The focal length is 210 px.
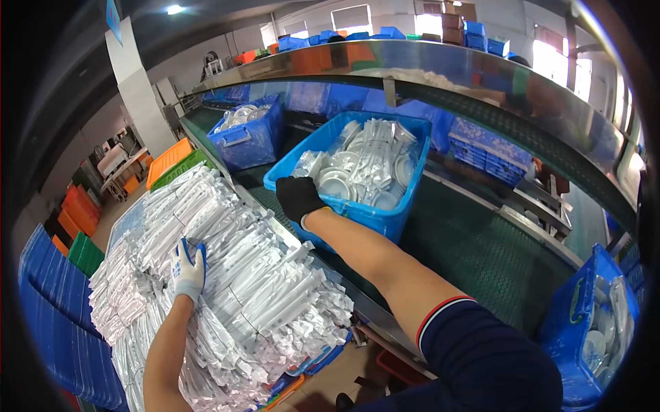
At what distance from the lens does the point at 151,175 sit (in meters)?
0.973

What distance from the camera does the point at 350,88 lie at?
102.2 centimetres

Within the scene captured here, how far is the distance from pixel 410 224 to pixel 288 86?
1382 millimetres

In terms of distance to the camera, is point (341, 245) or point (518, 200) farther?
point (518, 200)

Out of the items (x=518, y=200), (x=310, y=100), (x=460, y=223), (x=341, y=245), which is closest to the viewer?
(x=341, y=245)

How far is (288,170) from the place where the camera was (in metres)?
0.607

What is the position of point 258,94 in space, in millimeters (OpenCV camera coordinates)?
(-716, -1173, 1686)

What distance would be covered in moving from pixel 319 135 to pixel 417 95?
0.383 metres

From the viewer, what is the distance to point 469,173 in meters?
0.833

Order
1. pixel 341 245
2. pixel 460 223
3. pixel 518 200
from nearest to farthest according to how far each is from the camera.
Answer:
pixel 341 245
pixel 460 223
pixel 518 200

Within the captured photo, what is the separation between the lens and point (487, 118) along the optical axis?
342mm

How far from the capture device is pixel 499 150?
1.708ft

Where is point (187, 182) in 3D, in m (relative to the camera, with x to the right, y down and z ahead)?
(-0.550, -0.131, 0.651)

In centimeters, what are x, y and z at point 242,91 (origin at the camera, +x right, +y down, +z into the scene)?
(-97.1, -133.1, 180.2)

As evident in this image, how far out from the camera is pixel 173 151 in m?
1.158

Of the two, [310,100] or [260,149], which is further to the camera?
[310,100]

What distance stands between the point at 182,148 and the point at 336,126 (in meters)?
1.094

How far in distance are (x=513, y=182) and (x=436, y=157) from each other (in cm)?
41.7

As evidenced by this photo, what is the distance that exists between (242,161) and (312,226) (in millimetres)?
941

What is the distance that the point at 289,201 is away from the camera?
44.2 cm

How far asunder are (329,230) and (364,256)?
8.9 centimetres

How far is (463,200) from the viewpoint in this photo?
29.81 inches
